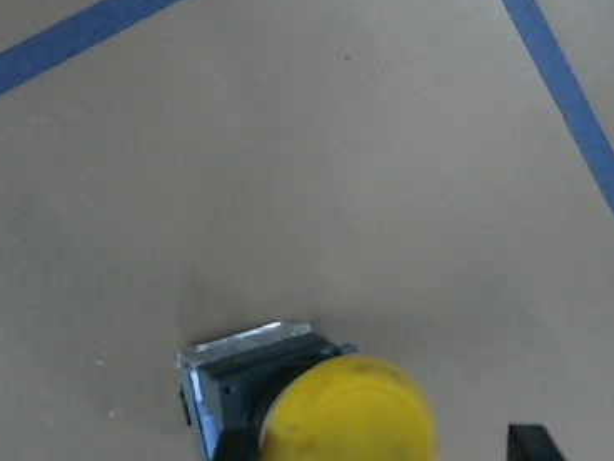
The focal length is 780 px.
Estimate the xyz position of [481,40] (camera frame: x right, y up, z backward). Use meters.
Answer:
(0.055, 0.059, -0.239)

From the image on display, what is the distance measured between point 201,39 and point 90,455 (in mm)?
123

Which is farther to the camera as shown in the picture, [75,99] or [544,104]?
[544,104]

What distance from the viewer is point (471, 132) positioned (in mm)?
239

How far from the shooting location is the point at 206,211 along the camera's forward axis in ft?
0.742

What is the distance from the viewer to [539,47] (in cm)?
24.2

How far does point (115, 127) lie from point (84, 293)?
0.156 ft

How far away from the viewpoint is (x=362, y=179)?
23.4 cm

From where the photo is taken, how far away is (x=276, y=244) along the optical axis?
0.230 metres

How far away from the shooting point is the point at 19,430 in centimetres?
21.9

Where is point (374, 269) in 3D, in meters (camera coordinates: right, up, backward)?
(0.020, -0.012, -0.235)

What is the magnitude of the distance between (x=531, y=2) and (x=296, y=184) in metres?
0.095

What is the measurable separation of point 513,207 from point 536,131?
0.026 metres

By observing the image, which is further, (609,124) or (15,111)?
(609,124)

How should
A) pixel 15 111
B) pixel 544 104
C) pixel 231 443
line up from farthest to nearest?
pixel 544 104, pixel 15 111, pixel 231 443

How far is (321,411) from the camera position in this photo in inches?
6.05

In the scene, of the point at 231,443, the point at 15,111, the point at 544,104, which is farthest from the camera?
the point at 544,104

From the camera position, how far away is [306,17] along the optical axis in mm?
230

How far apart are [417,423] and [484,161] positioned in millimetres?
109

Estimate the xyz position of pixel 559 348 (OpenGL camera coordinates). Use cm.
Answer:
(8.0, -3.7, -24.6)

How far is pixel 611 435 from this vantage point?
249 mm

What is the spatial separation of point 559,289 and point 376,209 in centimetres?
6.5

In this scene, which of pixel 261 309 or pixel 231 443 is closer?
pixel 231 443
